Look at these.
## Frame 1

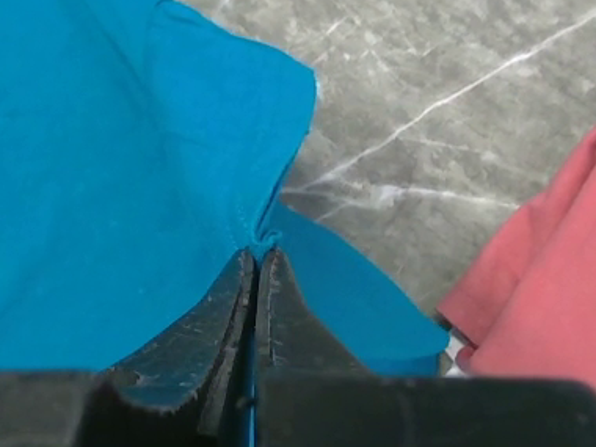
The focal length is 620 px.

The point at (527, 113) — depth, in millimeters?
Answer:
Approx. 372 mm
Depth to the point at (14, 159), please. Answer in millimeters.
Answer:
Approx. 339 mm
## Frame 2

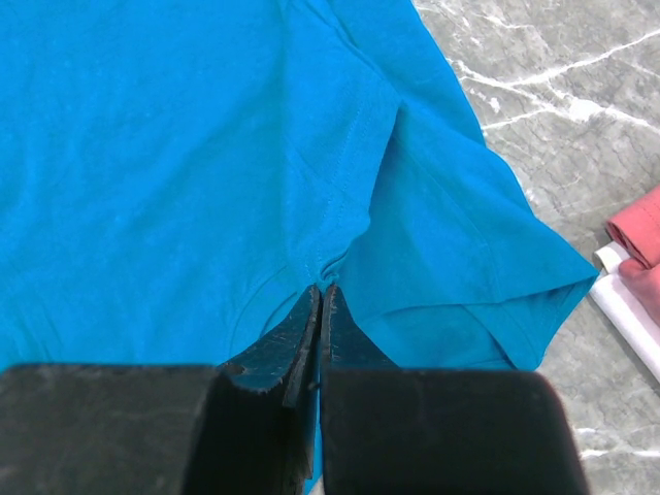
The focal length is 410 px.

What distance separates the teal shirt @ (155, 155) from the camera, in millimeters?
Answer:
Approx. 238 mm
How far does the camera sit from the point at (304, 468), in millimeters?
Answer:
Approx. 74 mm
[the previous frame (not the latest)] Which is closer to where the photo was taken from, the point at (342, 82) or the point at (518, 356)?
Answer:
The point at (518, 356)
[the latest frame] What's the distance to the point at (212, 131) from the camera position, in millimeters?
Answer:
Approx. 238 mm
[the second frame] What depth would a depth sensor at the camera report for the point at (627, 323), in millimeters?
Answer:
Approx. 236 mm
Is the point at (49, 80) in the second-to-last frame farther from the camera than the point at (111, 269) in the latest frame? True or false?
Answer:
True
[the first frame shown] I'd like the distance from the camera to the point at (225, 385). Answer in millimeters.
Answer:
Approx. 74 mm
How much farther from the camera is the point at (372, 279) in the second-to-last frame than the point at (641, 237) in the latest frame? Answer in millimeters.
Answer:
119 mm
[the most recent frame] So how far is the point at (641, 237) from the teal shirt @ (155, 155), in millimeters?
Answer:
Approx. 280 mm
